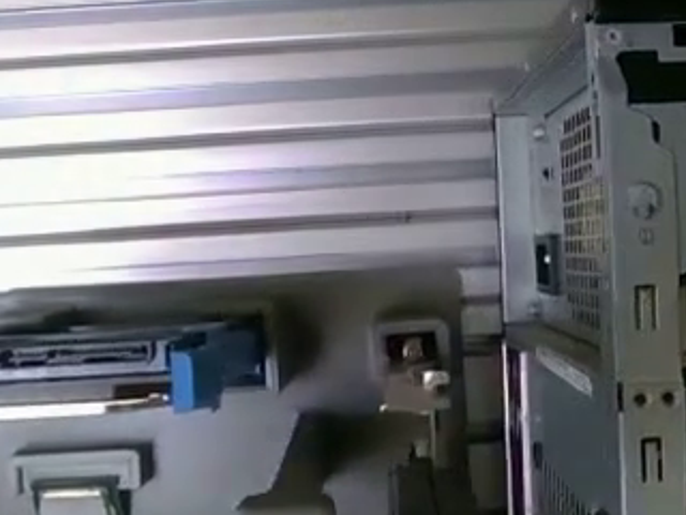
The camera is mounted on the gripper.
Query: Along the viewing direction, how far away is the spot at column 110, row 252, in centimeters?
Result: 38.3 centimeters or so.
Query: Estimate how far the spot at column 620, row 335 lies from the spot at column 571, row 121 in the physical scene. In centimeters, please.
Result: Around 10.9 centimeters.
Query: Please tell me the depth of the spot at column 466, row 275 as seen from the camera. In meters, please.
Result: Approximately 0.379 meters.
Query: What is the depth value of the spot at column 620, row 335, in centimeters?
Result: Estimated at 20.7 centimeters.
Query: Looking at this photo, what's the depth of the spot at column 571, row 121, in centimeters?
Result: Approximately 29.3 centimeters.
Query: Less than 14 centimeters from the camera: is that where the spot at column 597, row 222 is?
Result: nope
